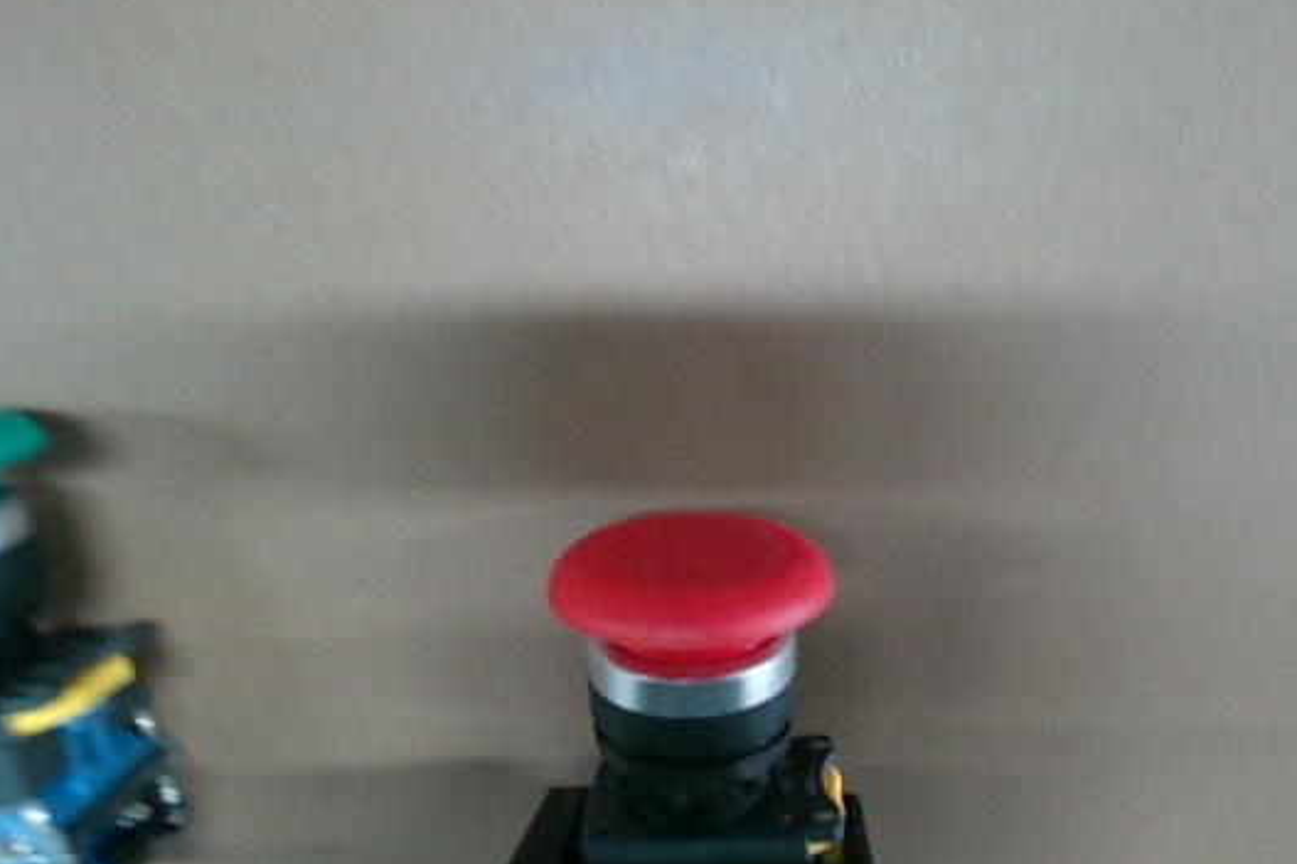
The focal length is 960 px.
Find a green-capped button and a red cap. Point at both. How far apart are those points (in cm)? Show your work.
Green-capped button: at (13, 439), depth ≈ 13.8 cm
Red cap: at (685, 592), depth ≈ 12.7 cm
Difference across the image ≈ 10.2 cm
Depth difference = 13.8 − 12.7 = 1.1 cm
Total distance = √(difference across the image² + depth difference²) = √(10.2² + 1.1²) = 10.3 cm
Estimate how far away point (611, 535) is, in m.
0.139
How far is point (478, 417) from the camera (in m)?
0.150
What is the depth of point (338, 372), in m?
0.147
